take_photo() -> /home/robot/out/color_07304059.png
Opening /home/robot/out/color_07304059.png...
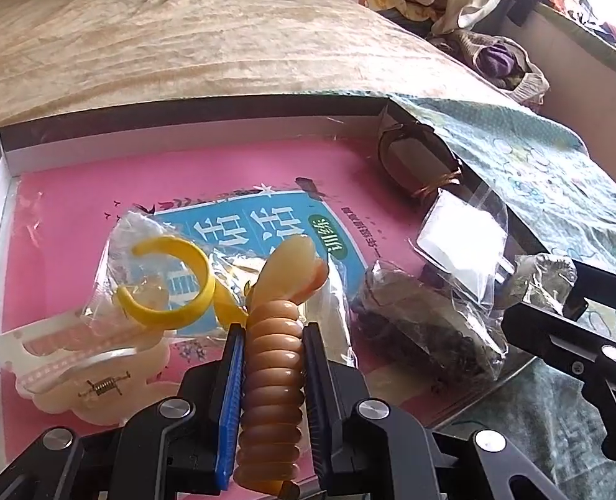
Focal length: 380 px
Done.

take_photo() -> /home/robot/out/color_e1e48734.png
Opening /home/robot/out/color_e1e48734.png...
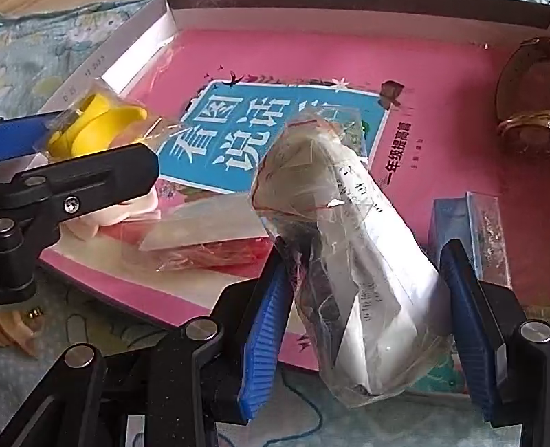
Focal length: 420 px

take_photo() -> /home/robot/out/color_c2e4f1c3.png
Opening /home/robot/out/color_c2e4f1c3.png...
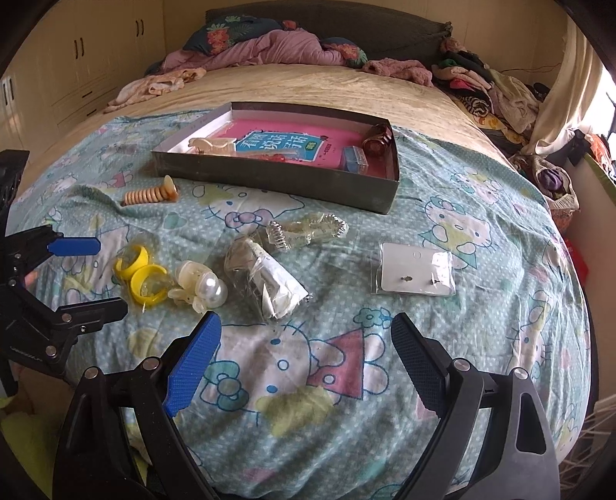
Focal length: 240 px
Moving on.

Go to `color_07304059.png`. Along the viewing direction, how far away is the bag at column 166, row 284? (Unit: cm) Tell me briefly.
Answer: 13.0 cm from the camera.
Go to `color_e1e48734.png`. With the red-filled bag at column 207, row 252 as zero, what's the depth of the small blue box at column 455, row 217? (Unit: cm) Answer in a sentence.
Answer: I'd say -3.4 cm.
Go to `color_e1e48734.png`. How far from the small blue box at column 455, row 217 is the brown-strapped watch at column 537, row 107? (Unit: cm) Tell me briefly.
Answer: Around 7.7 cm.
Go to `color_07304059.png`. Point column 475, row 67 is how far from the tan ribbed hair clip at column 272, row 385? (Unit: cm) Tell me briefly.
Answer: Approximately 149.8 cm.
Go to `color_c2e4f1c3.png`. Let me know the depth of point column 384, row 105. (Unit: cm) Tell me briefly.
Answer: Close to 55.1 cm.
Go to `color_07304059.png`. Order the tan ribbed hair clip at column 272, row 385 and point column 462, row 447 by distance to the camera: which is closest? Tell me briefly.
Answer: Point column 462, row 447, I think.
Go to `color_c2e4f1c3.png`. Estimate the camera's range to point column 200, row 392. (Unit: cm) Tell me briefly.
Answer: 12.5 cm or so.
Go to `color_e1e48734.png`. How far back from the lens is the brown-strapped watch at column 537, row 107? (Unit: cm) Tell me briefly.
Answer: Depth: 15.9 cm.
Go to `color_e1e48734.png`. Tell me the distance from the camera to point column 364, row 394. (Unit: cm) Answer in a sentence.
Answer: It's roughly 9.5 cm from the lens.
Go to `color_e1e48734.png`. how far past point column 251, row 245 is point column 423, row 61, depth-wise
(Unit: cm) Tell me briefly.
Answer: 6.2 cm.
